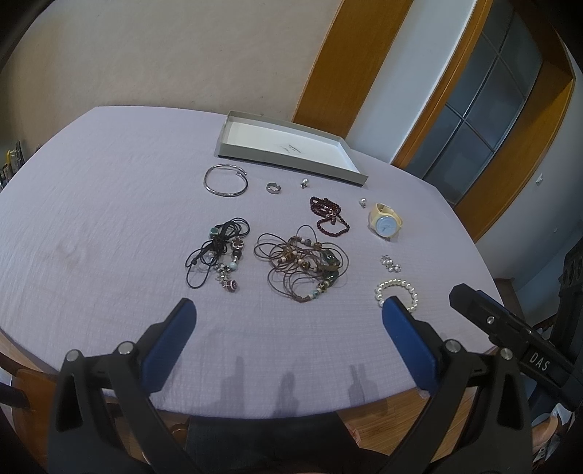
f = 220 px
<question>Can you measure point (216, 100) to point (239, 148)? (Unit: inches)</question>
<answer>11.0 inches</answer>
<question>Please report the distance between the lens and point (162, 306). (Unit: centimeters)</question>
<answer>17.2 centimeters</answer>
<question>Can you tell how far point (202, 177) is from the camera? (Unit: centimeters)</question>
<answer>30.7 centimeters</answer>
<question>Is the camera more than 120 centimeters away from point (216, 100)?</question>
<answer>no</answer>
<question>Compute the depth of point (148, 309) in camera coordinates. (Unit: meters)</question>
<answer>0.164 meters</answer>
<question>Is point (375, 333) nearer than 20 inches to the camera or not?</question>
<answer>yes</answer>
